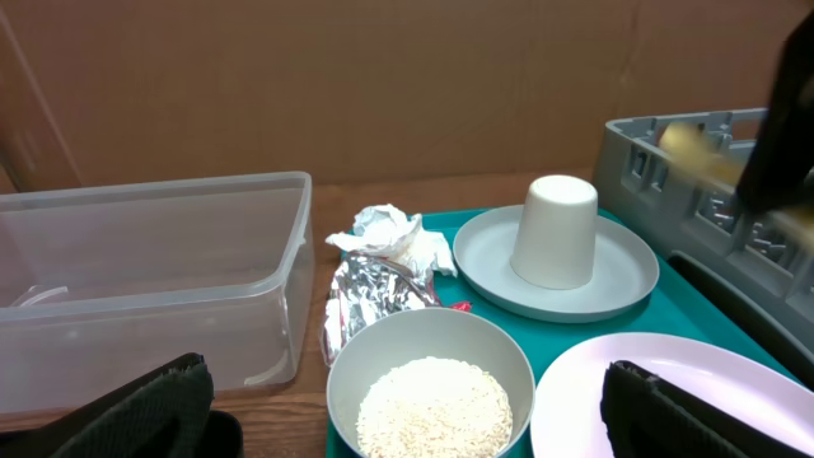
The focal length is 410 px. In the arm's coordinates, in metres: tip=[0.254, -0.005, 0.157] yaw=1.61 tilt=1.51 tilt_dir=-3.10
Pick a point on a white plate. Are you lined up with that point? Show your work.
White plate: at (735, 383)
Going straight down, the gripper lands: below the picture
Gap right in the picture: about 0.213 m
Gap up in the picture: about 0.121 m
Picture right, in the arm's axes = (cos(yaw), sin(yaw)) = (cos(1.61), sin(1.61)) = (-0.039, 0.999)
Picture up, in the arm's axes = (-sin(yaw), cos(yaw)) = (-0.999, -0.039)
Move = gap right * picture right + gap up * picture up = 0.213 * (-0.039, 0.999) + 0.121 * (-0.999, -0.039) = (-0.129, 0.208) m
Goal = tip + move = (0.254, -0.005) + (-0.129, 0.208) = (0.125, 0.203) m
Length of the move = sqrt((-0.129)^2 + 0.208^2) = 0.245 m
Lined up (within 0.02 m)? 0.245 >= 0.02, so no
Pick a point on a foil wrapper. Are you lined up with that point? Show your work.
Foil wrapper: at (377, 288)
Going straight down, the gripper lands: below the picture
Gap right in the picture: about -0.028 m
Gap up in the picture: about 0.194 m
Picture right, in the arm's axes = (cos(yaw), sin(yaw)) = (cos(1.61), sin(1.61)) = (-0.039, 0.999)
Picture up, in the arm's axes = (-sin(yaw), cos(yaw)) = (-0.999, -0.039)
Move = gap right * picture right + gap up * picture up = -0.028 * (-0.039, 0.999) + 0.194 * (-0.999, -0.039) = (-0.193, -0.036) m
Goal = tip + move = (0.254, -0.005) + (-0.193, -0.036) = (0.061, -0.041) m
Length of the move = sqrt((-0.193)^2 + (-0.036)^2) = 0.196 m
Lined up (within 0.02 m)? 0.196 >= 0.02, so no
